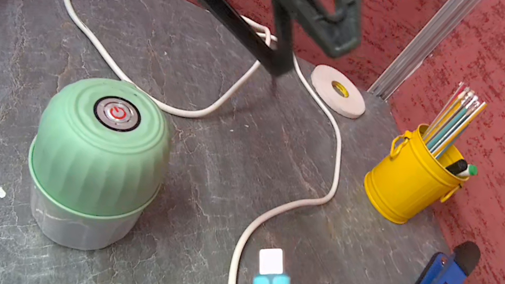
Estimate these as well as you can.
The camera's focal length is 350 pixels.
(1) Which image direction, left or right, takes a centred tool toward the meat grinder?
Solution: left
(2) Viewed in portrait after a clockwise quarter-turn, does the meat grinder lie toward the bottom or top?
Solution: top
